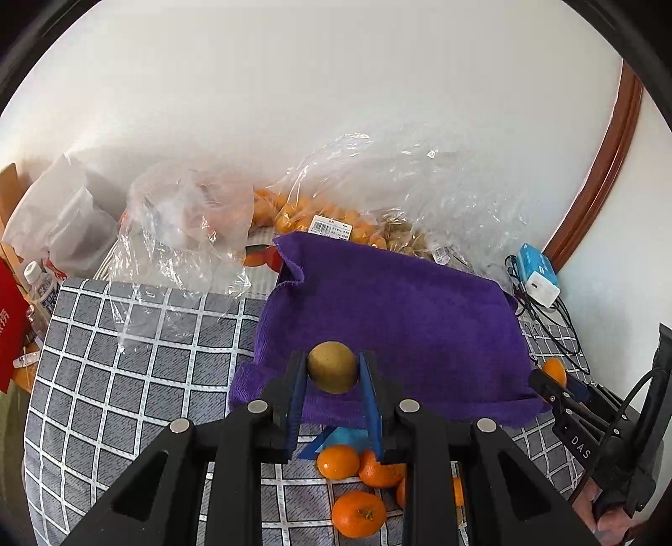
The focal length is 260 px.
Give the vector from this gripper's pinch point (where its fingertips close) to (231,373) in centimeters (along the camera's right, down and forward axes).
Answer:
(-8.8, 3.7, 7.8)

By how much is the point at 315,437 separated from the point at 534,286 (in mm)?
509

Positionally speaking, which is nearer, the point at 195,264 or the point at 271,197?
the point at 195,264

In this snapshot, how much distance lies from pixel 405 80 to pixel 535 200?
1.323 feet

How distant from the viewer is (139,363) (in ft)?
0.621

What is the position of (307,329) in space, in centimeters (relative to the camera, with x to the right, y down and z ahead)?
(-2.5, 3.9, 26.1)

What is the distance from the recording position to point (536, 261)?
432 mm

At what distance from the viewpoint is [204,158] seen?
13.69 inches

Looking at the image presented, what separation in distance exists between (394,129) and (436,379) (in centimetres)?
36.4

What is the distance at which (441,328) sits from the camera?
30.7cm

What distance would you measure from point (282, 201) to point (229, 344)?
0.218 metres

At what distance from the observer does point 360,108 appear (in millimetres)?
318

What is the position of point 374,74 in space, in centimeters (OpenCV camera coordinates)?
(6.4, -32.2, 27.7)

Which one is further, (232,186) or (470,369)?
(232,186)

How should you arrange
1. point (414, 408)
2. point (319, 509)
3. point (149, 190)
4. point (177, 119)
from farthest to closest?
point (177, 119)
point (149, 190)
point (319, 509)
point (414, 408)

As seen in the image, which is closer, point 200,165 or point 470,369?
point 470,369

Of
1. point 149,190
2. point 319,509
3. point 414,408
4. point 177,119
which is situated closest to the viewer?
point 414,408

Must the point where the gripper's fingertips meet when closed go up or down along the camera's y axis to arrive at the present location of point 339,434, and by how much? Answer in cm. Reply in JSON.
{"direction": "down", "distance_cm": 8.9}

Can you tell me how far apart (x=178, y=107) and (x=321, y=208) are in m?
0.298

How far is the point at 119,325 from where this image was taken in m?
0.201

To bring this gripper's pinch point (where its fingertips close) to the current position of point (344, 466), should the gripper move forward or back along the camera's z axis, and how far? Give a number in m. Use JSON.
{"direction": "forward", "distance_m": 0.033}

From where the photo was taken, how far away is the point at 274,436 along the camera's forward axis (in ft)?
0.218

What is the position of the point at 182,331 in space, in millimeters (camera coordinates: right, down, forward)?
(-148, 39, 223)

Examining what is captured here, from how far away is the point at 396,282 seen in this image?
338 millimetres

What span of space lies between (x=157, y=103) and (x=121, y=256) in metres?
0.273

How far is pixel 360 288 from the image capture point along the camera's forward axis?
0.319 metres

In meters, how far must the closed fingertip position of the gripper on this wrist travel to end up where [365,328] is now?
0.153
